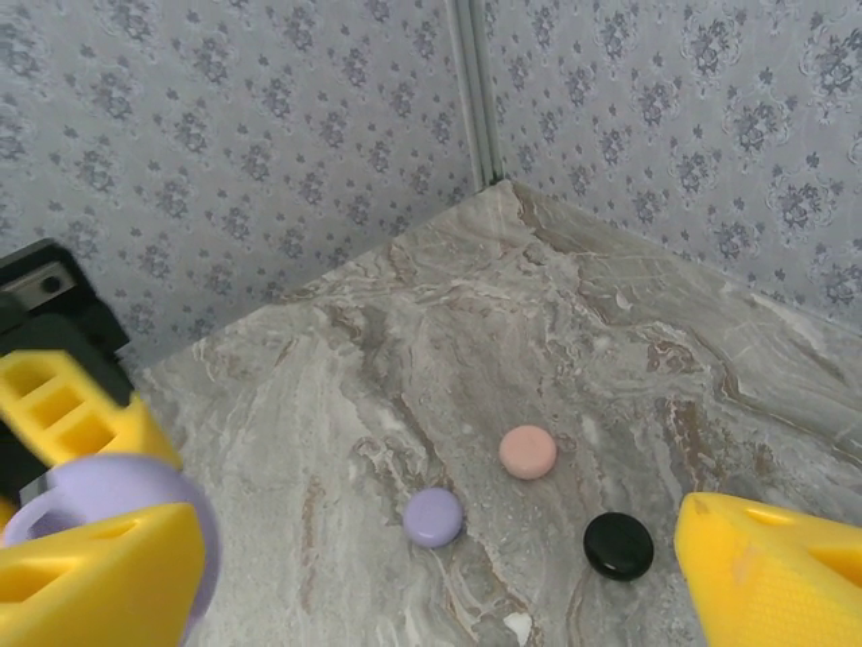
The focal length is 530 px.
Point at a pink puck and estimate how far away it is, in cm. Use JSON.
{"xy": [528, 448], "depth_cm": 45.6}
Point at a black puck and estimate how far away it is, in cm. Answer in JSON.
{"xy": [617, 542], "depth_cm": 38.1}
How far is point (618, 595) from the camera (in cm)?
37.3
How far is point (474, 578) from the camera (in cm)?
40.2
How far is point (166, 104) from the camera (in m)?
0.611
